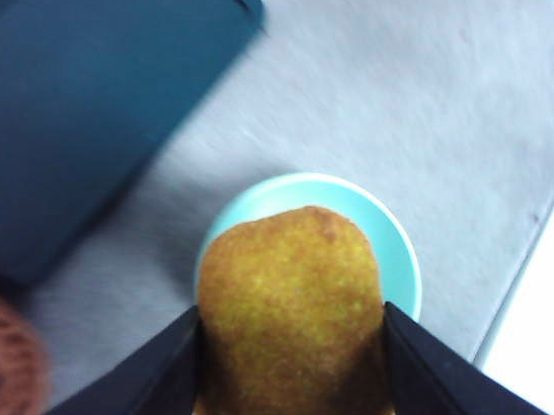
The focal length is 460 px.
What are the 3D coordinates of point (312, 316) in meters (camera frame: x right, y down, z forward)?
(0.008, 0.025, 0.106)

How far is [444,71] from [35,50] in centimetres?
29.5

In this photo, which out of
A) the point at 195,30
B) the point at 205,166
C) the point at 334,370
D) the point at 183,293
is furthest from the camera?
the point at 195,30

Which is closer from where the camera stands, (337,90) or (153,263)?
(153,263)

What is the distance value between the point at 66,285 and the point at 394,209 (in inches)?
8.47

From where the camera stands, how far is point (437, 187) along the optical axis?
0.329 m

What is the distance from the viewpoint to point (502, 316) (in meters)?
0.308

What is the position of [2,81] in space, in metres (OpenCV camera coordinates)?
(-0.176, -0.081, 0.304)

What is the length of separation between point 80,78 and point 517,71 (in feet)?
1.084

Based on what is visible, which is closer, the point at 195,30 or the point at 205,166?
the point at 205,166

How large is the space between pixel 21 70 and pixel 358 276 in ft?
0.953

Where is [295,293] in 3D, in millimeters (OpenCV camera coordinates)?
(4, 20, 108)

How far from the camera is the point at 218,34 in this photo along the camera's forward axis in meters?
0.336

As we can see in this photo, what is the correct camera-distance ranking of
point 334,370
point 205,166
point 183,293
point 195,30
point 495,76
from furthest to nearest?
point 495,76 → point 195,30 → point 205,166 → point 183,293 → point 334,370

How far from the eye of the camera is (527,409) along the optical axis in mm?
72

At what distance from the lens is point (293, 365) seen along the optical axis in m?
0.103

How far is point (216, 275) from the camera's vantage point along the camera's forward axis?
113mm

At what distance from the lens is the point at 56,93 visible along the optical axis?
0.306 metres

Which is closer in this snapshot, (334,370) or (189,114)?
(334,370)

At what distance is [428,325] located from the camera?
30.0 cm

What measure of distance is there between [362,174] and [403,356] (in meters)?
0.235

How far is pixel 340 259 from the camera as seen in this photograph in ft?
0.372

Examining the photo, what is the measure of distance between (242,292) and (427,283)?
0.230 metres
